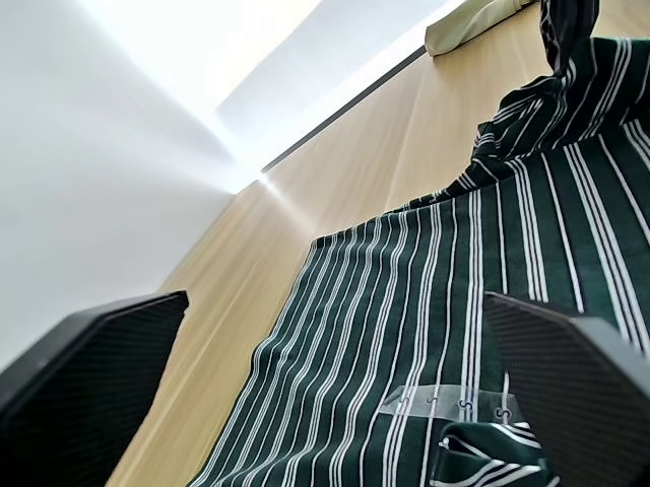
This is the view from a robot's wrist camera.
Measure pixel x=41, y=91 to pixel x=312, y=287, straight line.
Options: 173 centimeters | 18 centimeters | 38 centimeters | 81 centimeters
81 centimeters
Between pixel x=473, y=169 and pixel x=173, y=135, how far is it?
Options: 161 centimeters | 87 centimeters
87 centimeters
I want to know how far pixel x=469, y=436 is from the camera.
Options: 7 centimeters | 26 centimeters | 14 centimeters | 4 centimeters
14 centimeters
Need the farther of pixel x=558, y=215 and pixel x=473, y=169 from the camera.
Options: pixel x=558, y=215 | pixel x=473, y=169
pixel x=473, y=169
Is pixel x=312, y=287 in excess of 50 centimeters from the lens?
Options: Yes | No
No
Between pixel x=178, y=415 and pixel x=173, y=135, which is at greater depth?
Options: pixel x=178, y=415 | pixel x=173, y=135
pixel x=173, y=135
Work out how far pixel x=41, y=91 is from the camera's viewpoint.
Options: 97 centimeters | 67 centimeters
67 centimeters
